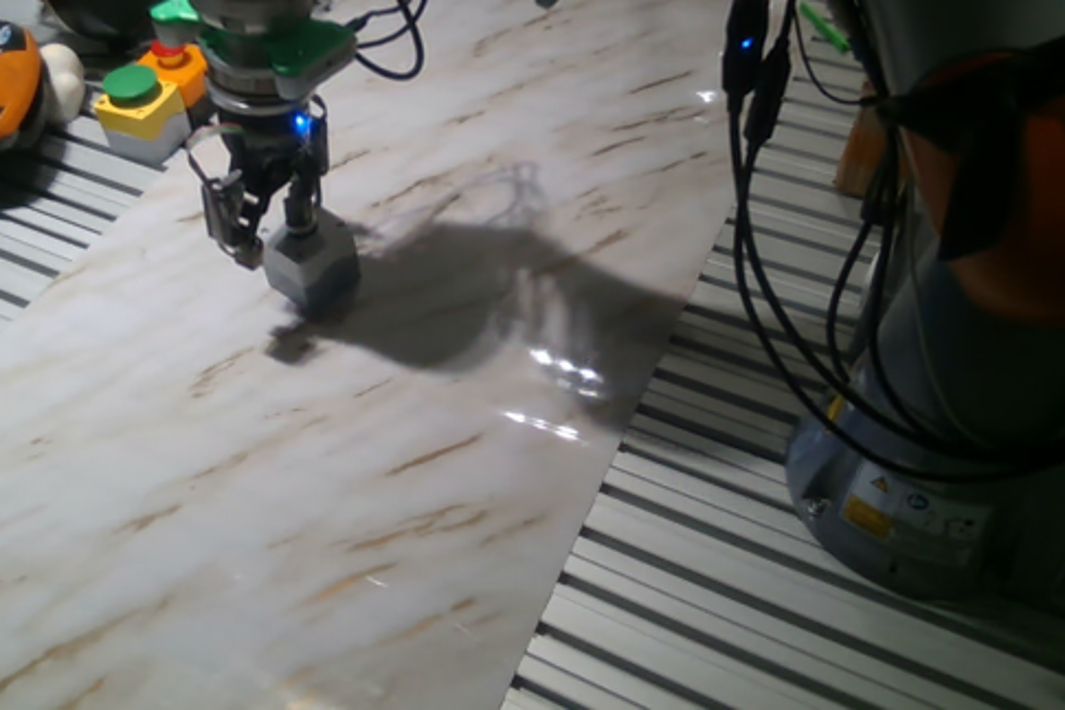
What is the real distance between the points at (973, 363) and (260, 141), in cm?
55.7
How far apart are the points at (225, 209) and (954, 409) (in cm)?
57.4
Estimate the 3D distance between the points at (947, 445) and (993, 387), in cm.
5.0
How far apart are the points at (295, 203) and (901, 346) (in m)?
0.55
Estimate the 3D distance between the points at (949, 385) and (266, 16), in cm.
53.9
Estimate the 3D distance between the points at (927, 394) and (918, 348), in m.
0.03
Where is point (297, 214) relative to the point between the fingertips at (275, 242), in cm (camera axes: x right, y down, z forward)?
1.7, -2.9, 1.7
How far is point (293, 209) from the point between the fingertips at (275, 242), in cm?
3.9
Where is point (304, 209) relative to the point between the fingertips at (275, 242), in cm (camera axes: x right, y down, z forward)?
2.5, -3.2, 0.8
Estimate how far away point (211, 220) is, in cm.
86.0
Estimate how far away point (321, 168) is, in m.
0.94
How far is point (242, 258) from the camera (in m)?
0.90
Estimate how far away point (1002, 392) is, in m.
0.66
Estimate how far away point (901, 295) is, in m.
0.70
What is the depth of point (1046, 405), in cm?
65.7
